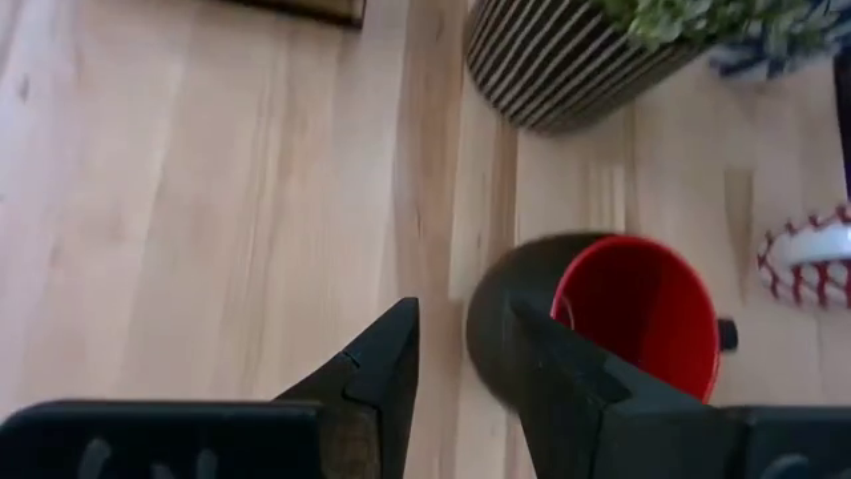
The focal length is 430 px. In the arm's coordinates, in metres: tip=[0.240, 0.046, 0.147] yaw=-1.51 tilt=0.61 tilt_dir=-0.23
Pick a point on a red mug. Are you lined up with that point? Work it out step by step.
Red mug: pixel (633, 301)
Going straight down, the gripper lands at: (393, 334)
Error right in the image ≈ 0.122 m
Error up in the image ≈ 0.016 m
Image right, in the arm's axes = (cos(yaw), sin(yaw)) = (cos(-1.51), sin(-1.51)) = (0.061, -0.998)
Image up, in the arm's axes = (-sin(yaw), cos(yaw)) = (0.998, 0.061)
Move = error right × image right + error up × image up = 0.122 × (0.061, -0.998) + 0.016 × (0.998, 0.061) = (0.023, -0.121) m
New position = tip + move = (0.240, 0.046) + (0.023, -0.121) = (0.263, -0.075) m
Distance to move = √(0.023² + (-0.121)²) = 0.123 m
Lined up (within 0.02 m)? 0.123 ≥ 0.02, so no
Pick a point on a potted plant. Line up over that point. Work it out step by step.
Potted plant: pixel (565, 55)
Going straight down, the gripper lands at: (393, 334)
Error right in the image ≈ 0.081 m
Error up in the image ≈ 0.145 m
Image right, in the arm's axes = (cos(yaw), sin(yaw)) = (cos(-1.51), sin(-1.51)) = (0.061, -0.998)
Image up, in the arm's axes = (-sin(yaw), cos(yaw)) = (0.998, 0.061)
Move = error right × image right + error up × image up = 0.081 × (0.061, -0.998) + 0.145 × (0.998, 0.061) = (0.150, -0.072) m
New position = tip + move = (0.240, 0.046) + (0.150, -0.072) = (0.390, -0.026) m
Distance to move = √(0.150² + (-0.072)²) = 0.166 m
Lined up already (within 0.02 m)? 0.166 ≥ 0.02, so no
